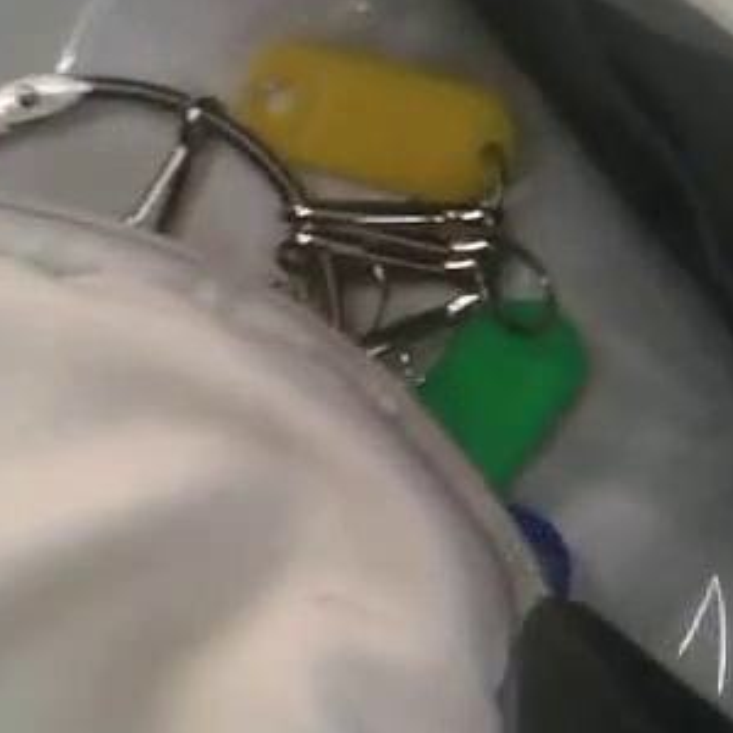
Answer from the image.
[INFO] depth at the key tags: 0.203m
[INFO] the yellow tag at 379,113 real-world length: 0.046m
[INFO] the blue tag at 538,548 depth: 0.199m
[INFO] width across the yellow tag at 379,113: 0.022m
